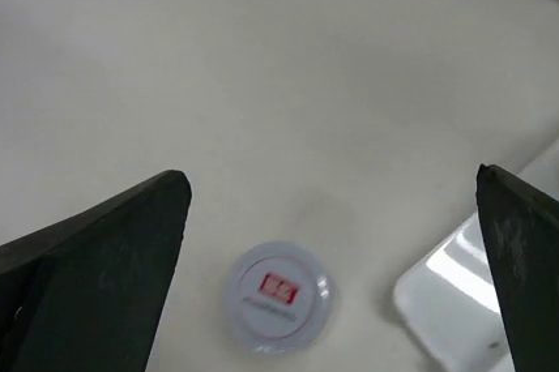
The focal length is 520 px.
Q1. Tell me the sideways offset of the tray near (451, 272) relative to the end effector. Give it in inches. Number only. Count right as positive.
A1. 3

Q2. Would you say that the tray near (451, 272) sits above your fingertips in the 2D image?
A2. no

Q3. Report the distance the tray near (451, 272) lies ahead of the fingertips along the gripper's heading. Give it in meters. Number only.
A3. 0.07

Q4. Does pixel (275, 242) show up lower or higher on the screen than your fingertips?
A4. lower

